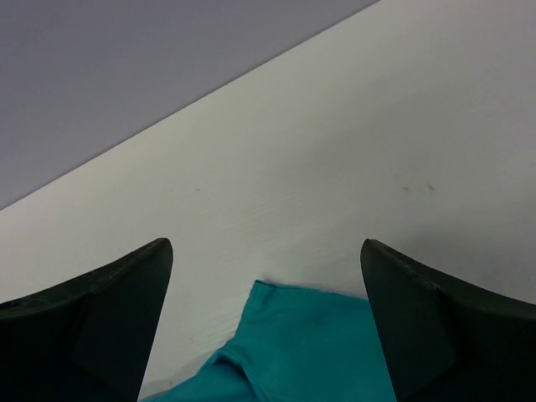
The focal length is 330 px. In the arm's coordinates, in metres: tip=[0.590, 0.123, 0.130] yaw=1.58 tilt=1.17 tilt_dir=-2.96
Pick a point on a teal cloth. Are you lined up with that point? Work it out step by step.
Teal cloth: at (304, 345)
Where the gripper would land if lowered vertically: (316, 261)
Gap right in the picture: about -0.009 m
Gap up in the picture: about -0.059 m
Picture right, in the arm's axes = (cos(yaw), sin(yaw)) = (cos(1.58), sin(1.58)) = (-0.009, 1.000)
Picture up, in the arm's axes = (-sin(yaw), cos(yaw)) = (-1.000, -0.009)
Move = gap right * picture right + gap up * picture up = -0.009 * (-0.009, 1.000) + (-0.059) * (-1.000, -0.009) = (0.059, -0.008) m
Goal = tip + move = (0.590, 0.123) + (0.059, -0.008) = (0.649, 0.115) m
Distance to move = sqrt(0.059^2 + (-0.008)^2) = 0.060 m
Lined up (within 0.02 m)? 0.060 >= 0.02, so no
